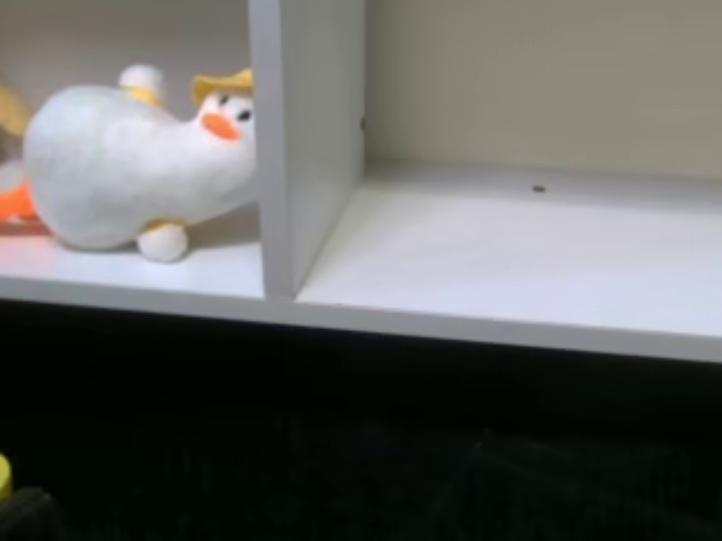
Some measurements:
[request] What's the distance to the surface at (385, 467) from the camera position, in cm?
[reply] Looks like 35.7 centimetres.
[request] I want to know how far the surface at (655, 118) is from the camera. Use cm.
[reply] Close to 45.9 centimetres.
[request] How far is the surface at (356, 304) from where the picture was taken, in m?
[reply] Roughly 0.319 metres.
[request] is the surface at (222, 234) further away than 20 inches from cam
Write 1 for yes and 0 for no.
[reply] 0
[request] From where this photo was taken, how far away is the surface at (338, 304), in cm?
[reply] Its depth is about 32.0 centimetres.
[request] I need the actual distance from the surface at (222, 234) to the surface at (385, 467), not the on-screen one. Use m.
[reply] I get 0.142 metres.
